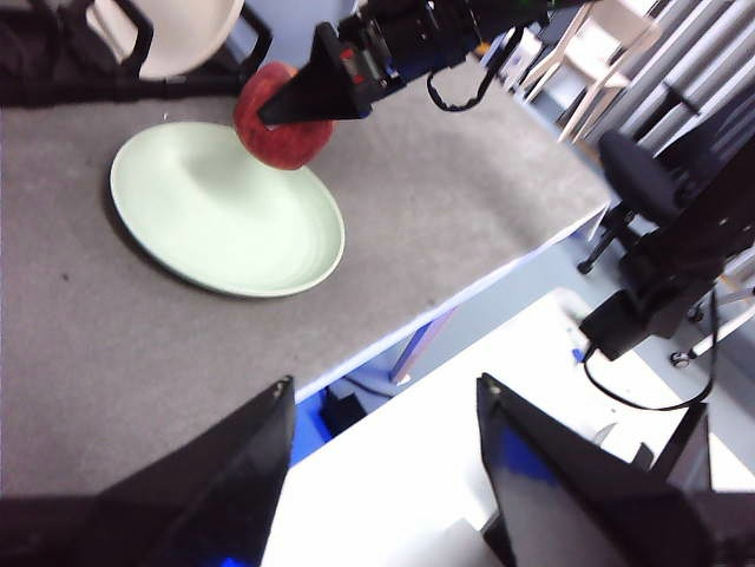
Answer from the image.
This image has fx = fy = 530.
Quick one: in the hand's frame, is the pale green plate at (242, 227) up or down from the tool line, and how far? 4.7cm down.
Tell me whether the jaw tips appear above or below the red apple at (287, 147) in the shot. Below.
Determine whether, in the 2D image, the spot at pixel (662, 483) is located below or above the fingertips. Below.
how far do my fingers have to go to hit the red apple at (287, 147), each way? 8.3cm left, 2.2cm up and 34.8cm forward.
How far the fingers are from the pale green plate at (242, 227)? 38.0cm.
